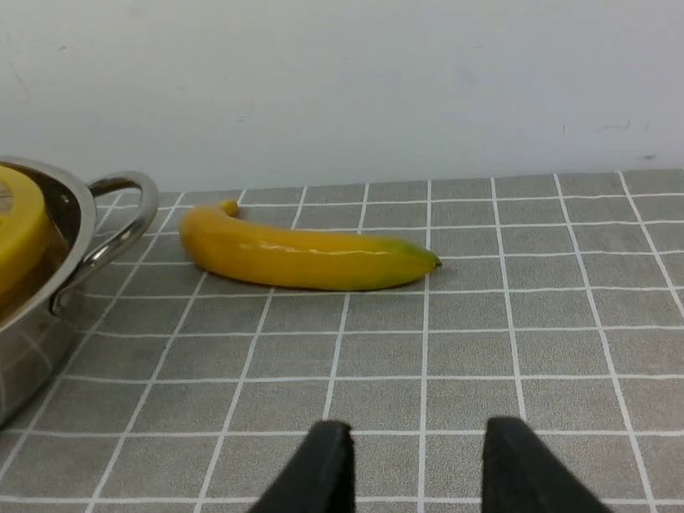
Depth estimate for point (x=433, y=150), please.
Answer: 0.579 meters
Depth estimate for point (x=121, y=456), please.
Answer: 0.352 meters
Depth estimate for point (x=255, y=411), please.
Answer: 0.371 meters
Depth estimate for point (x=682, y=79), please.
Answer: 0.529 meters
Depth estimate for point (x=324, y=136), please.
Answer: 0.583 meters
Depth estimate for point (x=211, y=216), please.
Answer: 0.501 meters
